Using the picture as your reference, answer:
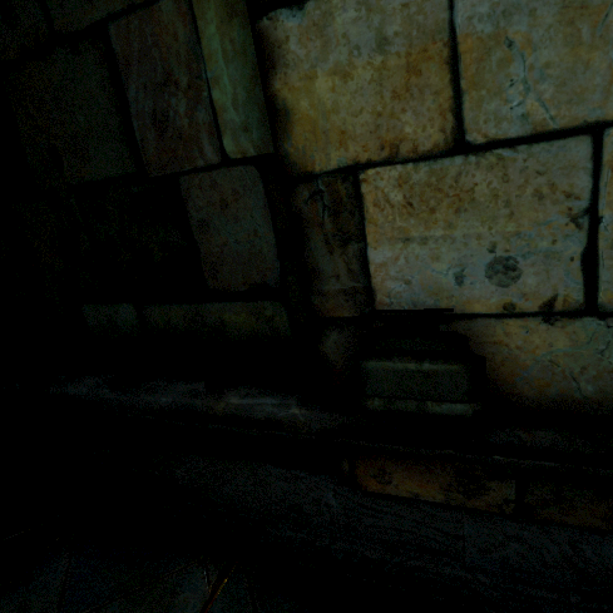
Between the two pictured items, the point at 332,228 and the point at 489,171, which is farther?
the point at 332,228

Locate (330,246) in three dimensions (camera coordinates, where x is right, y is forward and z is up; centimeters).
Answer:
(7, 105, 16)

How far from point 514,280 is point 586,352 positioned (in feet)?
0.76

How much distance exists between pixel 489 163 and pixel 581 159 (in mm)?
169

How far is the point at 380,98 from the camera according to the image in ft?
2.86

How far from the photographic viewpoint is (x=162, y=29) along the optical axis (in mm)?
1270

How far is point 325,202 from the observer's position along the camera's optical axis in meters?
1.01

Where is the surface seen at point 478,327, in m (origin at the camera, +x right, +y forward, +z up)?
(0.42, 0.97, -0.05)

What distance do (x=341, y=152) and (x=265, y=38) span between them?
1.03 ft

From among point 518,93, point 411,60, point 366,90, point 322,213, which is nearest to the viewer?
point 518,93

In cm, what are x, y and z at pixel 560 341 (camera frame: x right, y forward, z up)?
(59, 90, -8)

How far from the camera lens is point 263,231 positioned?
54.5 inches

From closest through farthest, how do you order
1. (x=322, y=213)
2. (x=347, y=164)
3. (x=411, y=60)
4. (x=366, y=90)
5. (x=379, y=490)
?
(x=411, y=60) < (x=366, y=90) < (x=347, y=164) < (x=322, y=213) < (x=379, y=490)

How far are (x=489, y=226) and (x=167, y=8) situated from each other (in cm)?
118

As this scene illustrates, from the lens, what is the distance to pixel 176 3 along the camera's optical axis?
1.22 metres

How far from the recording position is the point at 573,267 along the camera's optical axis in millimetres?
833

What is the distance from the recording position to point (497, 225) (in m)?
0.87

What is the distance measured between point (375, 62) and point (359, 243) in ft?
1.33

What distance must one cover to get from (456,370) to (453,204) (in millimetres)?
402

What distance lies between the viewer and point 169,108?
1361mm

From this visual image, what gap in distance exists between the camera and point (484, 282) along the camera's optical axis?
92 cm

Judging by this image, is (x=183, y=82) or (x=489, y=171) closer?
(x=489, y=171)

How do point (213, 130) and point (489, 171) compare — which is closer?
point (489, 171)
